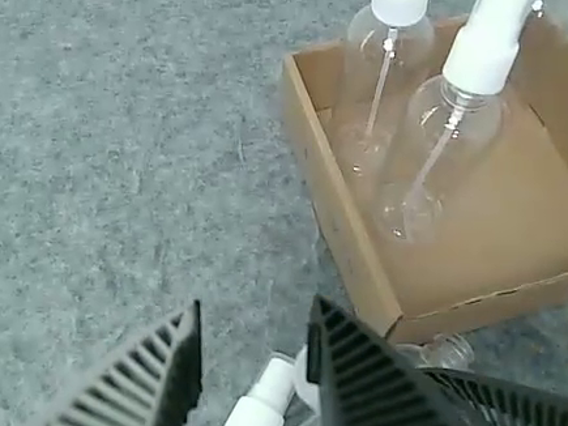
Which is closest to the camera between the surface at (492, 187) and the box at (349, 248)?
box at (349, 248)
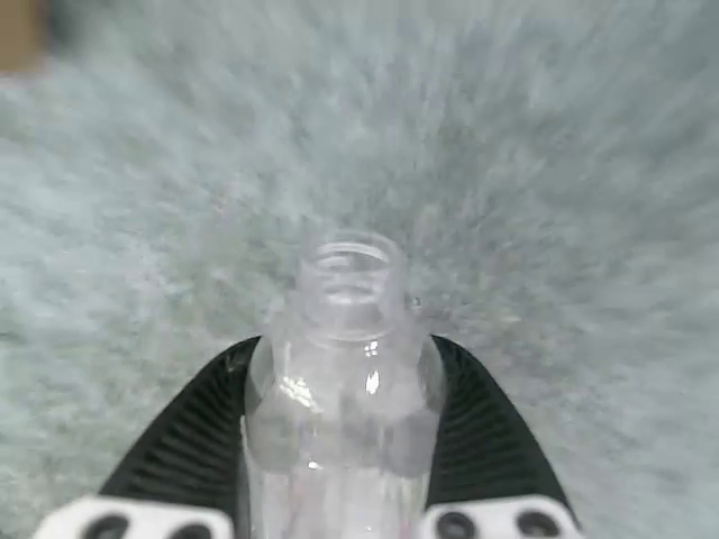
Which is closest to the camera between the surface at (483, 458) and the surface at (256, 188)?
surface at (483, 458)
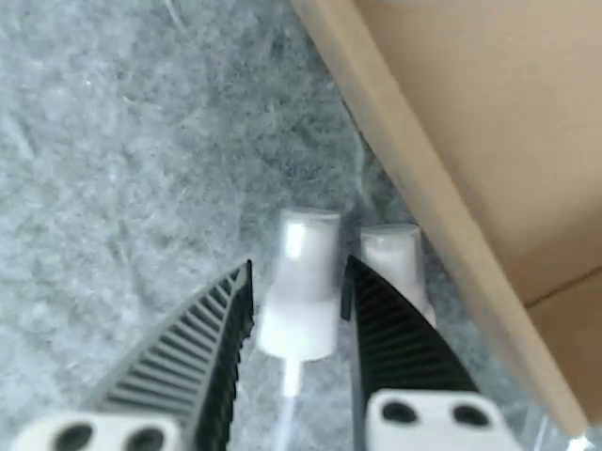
Which is closest to the camera between the surface at (205, 307) and the surface at (480, 128)?
surface at (205, 307)
